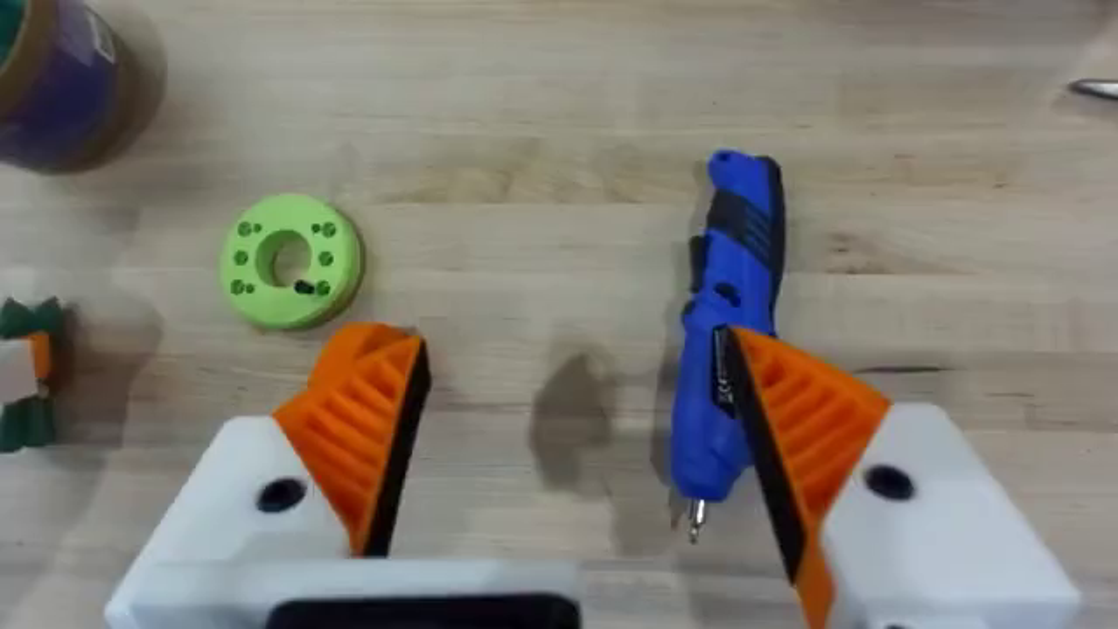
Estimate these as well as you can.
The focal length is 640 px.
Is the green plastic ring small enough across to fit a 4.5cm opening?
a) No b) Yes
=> a
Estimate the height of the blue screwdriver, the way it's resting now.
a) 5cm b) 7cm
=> a
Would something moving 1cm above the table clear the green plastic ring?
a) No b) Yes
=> a
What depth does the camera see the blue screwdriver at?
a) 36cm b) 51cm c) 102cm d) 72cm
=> a
